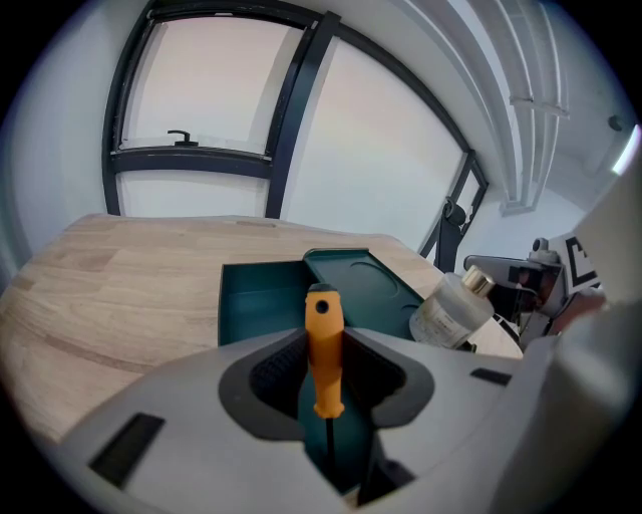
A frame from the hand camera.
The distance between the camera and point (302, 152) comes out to 65.6 centimetres.
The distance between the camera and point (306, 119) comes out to 57.0 centimetres.
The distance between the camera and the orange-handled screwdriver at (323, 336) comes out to 10.2 centimetres.
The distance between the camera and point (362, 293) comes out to 17.3 centimetres.
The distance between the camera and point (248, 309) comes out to 17.8 centimetres.
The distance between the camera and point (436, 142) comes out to 85.0 centimetres.
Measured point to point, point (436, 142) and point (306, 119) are 105.1 centimetres apart.
